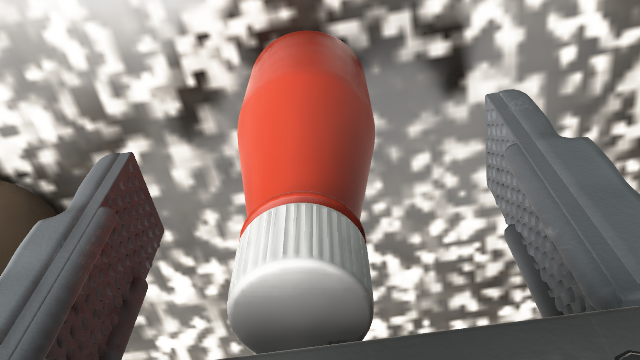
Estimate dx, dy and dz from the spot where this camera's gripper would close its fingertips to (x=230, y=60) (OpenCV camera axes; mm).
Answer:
(-26, -33, 15)

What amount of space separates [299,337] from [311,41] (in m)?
0.089

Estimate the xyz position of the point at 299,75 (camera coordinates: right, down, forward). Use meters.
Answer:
(-0.005, -0.025, 0.131)

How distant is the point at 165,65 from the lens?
16.9cm

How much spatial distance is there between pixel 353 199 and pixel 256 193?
0.019 meters

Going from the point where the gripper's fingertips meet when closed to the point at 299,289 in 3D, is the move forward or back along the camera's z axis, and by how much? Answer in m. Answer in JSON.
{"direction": "back", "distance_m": 0.069}

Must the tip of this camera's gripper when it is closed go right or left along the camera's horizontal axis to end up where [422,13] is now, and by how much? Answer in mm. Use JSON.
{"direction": "right", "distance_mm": 32}

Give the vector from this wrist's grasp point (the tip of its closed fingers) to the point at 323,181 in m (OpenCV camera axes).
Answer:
(0.003, 0.004, -0.050)

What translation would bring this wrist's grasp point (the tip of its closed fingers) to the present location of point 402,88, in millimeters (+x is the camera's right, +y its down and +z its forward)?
(28, -25, 20)

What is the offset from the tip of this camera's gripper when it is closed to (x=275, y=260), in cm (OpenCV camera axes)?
(-0.5, 1.6, -7.1)

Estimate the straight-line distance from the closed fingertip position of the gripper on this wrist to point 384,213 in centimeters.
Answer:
5.5

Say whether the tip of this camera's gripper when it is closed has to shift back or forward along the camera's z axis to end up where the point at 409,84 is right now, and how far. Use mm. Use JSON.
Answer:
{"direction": "forward", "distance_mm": 20}

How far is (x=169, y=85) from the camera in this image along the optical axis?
0.567ft

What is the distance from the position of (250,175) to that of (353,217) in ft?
0.086

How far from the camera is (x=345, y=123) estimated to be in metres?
0.122

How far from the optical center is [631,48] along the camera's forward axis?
168 millimetres

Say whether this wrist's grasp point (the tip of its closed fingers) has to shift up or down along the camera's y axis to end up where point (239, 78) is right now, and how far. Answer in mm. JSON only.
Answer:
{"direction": "up", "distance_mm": 28}

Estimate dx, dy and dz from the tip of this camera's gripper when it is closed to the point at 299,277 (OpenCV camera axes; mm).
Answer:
(-1, 19, -70)

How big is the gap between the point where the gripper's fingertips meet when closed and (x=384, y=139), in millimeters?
39

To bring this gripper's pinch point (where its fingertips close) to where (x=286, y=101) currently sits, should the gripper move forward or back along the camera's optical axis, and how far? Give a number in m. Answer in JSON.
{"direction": "back", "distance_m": 0.030}
